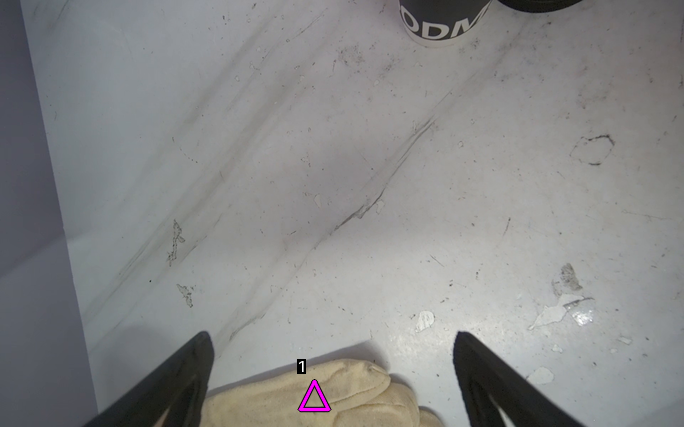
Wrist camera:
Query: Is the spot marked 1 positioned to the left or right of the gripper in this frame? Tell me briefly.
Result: Looks like left.
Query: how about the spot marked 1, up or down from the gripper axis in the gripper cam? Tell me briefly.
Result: Down, as the camera sees it.
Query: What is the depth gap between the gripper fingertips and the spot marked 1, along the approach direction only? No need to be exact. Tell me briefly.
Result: Something like 6 centimetres.
